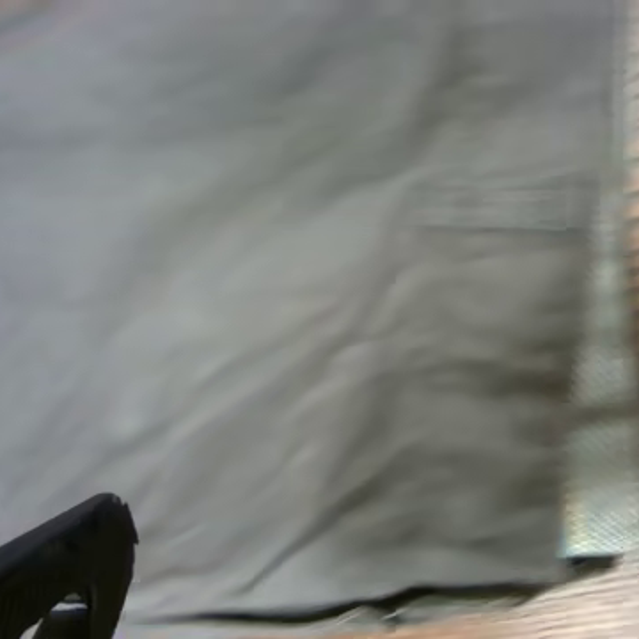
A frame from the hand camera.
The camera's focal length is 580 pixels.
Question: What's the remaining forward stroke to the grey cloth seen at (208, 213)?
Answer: around 5.9 inches

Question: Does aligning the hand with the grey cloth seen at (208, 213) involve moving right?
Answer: nope

